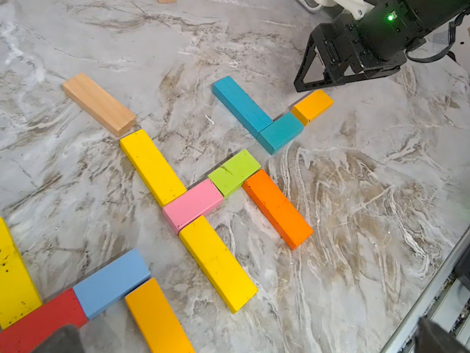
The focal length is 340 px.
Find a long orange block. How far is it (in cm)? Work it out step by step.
Pixel: (284, 217)
Edge pixels: (252, 176), (303, 241)
Apparent size = sqrt((303 - 252)^2 + (241 - 176)^2) = 83 px
Real size ≈ 8.7 cm
Distance = focal length * real size / apparent size = 340 * 8.7 / 83 = 35.6 cm
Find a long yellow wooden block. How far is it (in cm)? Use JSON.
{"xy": [9, 284], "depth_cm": 27.8}
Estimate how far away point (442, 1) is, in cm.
31.1
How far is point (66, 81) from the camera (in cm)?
41.1
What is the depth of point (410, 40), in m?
0.352
